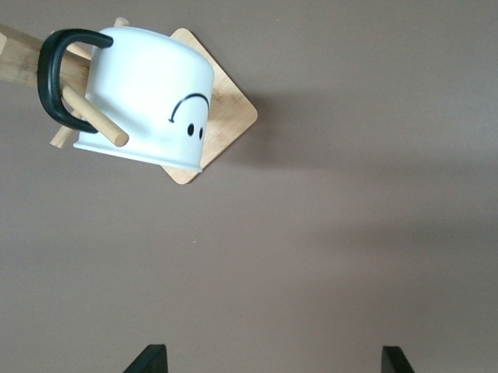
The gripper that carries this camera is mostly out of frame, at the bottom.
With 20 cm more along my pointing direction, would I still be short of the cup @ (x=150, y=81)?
Nope
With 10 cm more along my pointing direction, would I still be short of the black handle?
Nope
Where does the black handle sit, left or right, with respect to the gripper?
left
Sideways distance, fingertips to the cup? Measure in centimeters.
left by 9.5
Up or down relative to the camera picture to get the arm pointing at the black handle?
up
